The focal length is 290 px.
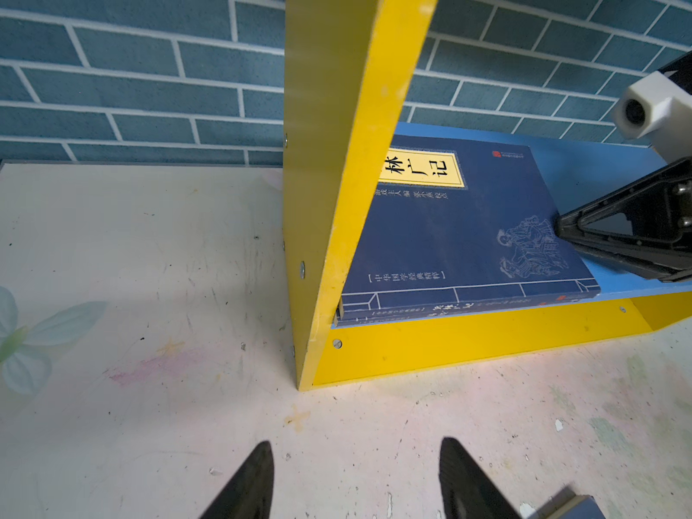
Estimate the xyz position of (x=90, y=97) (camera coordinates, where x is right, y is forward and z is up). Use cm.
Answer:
(-29.6, 36.6, 17.4)

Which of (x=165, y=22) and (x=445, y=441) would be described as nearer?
(x=445, y=441)

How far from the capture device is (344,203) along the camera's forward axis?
9.7 centimetres

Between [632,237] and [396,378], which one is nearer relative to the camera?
[632,237]

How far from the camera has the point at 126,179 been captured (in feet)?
1.271

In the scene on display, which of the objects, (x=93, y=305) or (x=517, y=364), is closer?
(x=93, y=305)

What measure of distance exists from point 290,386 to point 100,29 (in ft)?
1.273

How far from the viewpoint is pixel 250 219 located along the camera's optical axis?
386 mm

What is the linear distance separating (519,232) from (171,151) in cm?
45.2

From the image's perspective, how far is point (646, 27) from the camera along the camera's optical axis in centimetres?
44.4

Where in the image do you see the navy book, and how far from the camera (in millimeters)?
(469, 234), 192 millimeters

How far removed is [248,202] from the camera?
15.87 inches

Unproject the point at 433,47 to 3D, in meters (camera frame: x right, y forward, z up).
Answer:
(0.116, 0.402, 0.258)

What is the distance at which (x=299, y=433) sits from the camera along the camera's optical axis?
25.5 centimetres

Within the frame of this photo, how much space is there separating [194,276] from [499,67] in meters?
0.496

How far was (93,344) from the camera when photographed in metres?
0.271

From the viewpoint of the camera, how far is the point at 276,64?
0.381 meters

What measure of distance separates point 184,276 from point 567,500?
1.466ft
